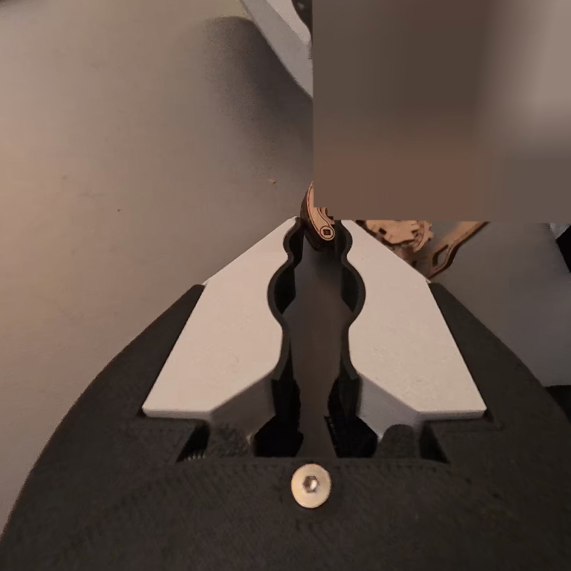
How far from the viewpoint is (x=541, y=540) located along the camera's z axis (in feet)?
0.148

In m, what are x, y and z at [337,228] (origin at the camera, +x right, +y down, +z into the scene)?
(0.020, -0.022, 0.122)

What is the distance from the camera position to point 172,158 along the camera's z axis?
16.4 cm

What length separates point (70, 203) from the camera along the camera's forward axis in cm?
14.7

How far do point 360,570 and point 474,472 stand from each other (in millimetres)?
24

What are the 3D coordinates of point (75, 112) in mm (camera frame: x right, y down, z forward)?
(-94, -80, 157)

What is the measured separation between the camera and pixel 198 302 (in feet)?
0.308

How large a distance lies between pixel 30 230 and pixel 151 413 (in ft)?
0.360

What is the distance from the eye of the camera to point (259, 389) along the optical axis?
0.072 meters

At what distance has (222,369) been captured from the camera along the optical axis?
7.6 centimetres

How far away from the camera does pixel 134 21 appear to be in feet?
0.587

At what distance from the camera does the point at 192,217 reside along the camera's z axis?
6.27 inches

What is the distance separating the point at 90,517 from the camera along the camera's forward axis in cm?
5.8

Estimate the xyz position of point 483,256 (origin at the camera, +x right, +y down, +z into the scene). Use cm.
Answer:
(13.0, -2.0, 20.6)

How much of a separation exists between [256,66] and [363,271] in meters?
0.167

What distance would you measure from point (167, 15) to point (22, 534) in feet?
0.762

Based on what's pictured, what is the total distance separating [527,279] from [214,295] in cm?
21.6
